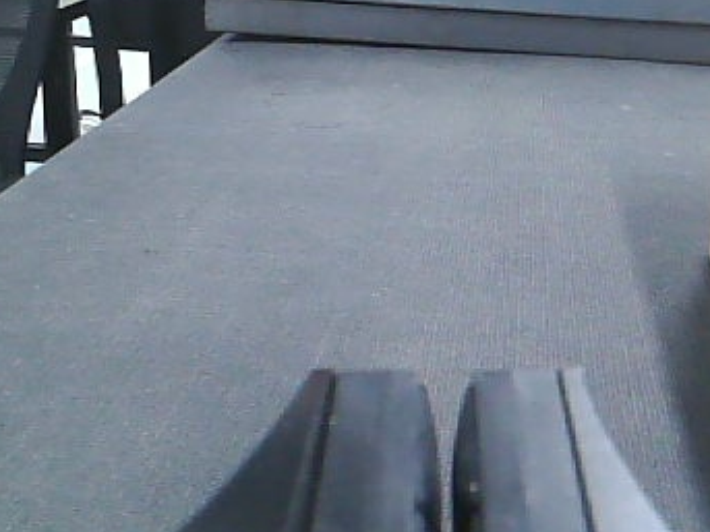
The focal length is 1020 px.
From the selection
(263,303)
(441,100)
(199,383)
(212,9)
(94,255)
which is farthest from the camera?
(212,9)

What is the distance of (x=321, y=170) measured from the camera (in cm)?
66.9

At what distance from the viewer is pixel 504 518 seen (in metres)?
0.081

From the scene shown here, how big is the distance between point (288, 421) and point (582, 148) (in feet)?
2.163

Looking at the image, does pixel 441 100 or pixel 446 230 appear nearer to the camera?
pixel 446 230

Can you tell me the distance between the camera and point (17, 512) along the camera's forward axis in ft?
1.198

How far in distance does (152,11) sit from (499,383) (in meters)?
1.324

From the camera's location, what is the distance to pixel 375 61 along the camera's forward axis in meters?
0.932

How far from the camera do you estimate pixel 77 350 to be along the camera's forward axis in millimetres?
460

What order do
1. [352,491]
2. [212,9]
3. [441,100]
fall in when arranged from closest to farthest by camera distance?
[352,491] < [441,100] < [212,9]

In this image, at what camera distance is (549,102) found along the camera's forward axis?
2.722 ft

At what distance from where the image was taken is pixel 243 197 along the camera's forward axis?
2.049 feet

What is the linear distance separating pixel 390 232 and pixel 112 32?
90.8cm

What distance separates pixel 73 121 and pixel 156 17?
0.565 feet

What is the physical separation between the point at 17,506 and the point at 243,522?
0.309m

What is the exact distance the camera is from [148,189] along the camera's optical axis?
63.8cm

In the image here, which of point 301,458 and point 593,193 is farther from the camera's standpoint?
point 593,193

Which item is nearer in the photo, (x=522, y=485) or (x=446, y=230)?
(x=522, y=485)

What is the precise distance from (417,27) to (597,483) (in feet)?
3.001

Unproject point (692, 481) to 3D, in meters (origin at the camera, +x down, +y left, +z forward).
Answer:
(0.079, -0.125, 0.382)

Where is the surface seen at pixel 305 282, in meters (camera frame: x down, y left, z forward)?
(0.008, 0.025, 0.522)

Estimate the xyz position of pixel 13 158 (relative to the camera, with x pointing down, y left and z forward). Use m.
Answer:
(-0.117, 0.363, 1.118)

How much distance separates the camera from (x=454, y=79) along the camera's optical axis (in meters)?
0.880
